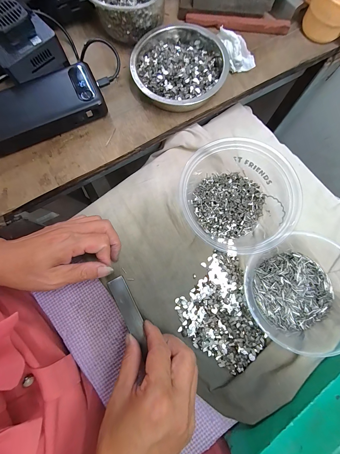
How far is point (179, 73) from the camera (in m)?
0.27
